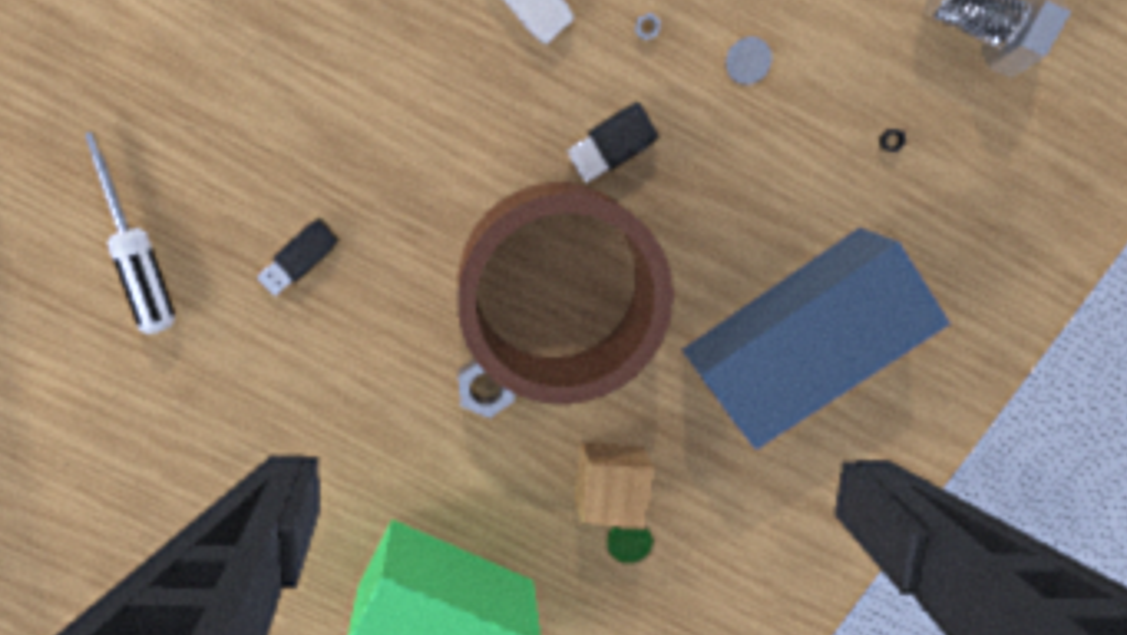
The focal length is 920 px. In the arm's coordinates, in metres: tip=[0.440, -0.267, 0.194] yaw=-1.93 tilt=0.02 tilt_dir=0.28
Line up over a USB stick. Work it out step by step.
USB stick: at (299, 256)
Going straight down, the gripper lands at: (504, 220)
Gap right in the picture ≈ -0.093 m
Gap up in the picture ≈ -0.023 m
Picture right, in the arm's axes = (cos(yaw), sin(yaw)) = (cos(-1.93), sin(-1.93)) = (-0.352, -0.936)
Picture up, in the arm's axes = (-sin(yaw), cos(yaw)) = (0.936, -0.352)
Move = gap right × picture right + gap up × picture up = -0.093 × (-0.352, -0.936) + (-0.023) × (0.936, -0.352) = (0.011, 0.095) m
New position = tip + move = (0.440, -0.267) + (0.011, 0.095) = (0.451, -0.172) m
Distance to move = √(0.011² + 0.095²) = 0.096 m
Lined up already (within 0.02 m)? 0.096 ≥ 0.02, so no
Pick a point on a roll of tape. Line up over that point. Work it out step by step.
Roll of tape: at (599, 358)
Going straight down, the gripper lands at: (504, 220)
Gap right in the picture ≈ 0.047 m
Gap up in the picture ≈ -0.068 m
Picture right, in the arm's axes = (cos(yaw), sin(yaw)) = (cos(-1.93), sin(-1.93)) = (-0.352, -0.936)
Picture up, in the arm's axes = (-sin(yaw), cos(yaw)) = (0.936, -0.352)
Move = gap right × picture right + gap up × picture up = 0.047 × (-0.352, -0.936) + (-0.068) × (0.936, -0.352) = (-0.080, -0.020) m
New position = tip + move = (0.440, -0.267) + (-0.080, -0.020) = (0.360, -0.287) m
Distance to move = √((-0.080)² + (-0.020)²) = 0.082 m
Lined up already (within 0.02 m)? 0.082 ≥ 0.02, so no
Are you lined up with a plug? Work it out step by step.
Plug: at (613, 140)
Going straight down, the gripper lands at: (504, 220)
Gap right in the picture ≈ 0.049 m
Gap up in the picture ≈ 0.030 m
Picture right, in the arm's axes = (cos(yaw), sin(yaw)) = (cos(-1.93), sin(-1.93)) = (-0.352, -0.936)
Picture up, in the arm's axes = (-sin(yaw), cos(yaw)) = (0.936, -0.352)
Move = gap right × picture right + gap up × picture up = 0.049 × (-0.352, -0.936) + 0.030 × (0.936, -0.352) = (0.011, -0.056) m
New position = tip + move = (0.440, -0.267) + (0.011, -0.056) = (0.451, -0.323) m
Distance to move = √(0.011² + (-0.056)²) = 0.057 m
Lined up (within 0.02 m)? 0.057 ≥ 0.02, so no
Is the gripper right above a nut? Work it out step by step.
Nut: at (480, 401)
Going straight down, the gripper lands at: (504, 220)
Gap right in the picture ≈ -0.008 m
Gap up in the picture ≈ -0.094 m
Picture right, in the arm's axes = (cos(yaw), sin(yaw)) = (cos(-1.93), sin(-1.93)) = (-0.352, -0.936)
Picture up, in the arm's axes = (-sin(yaw), cos(yaw)) = (0.936, -0.352)
Move = gap right × picture right + gap up × picture up = -0.008 × (-0.352, -0.936) + (-0.094) × (0.936, -0.352) = (-0.085, 0.041) m
New position = tip + move = (0.440, -0.267) + (-0.085, 0.041) = (0.355, -0.226) m
Distance to move = √((-0.085)² + 0.041²) = 0.094 m
Lined up (within 0.02 m)? 0.094 ≥ 0.02, so no
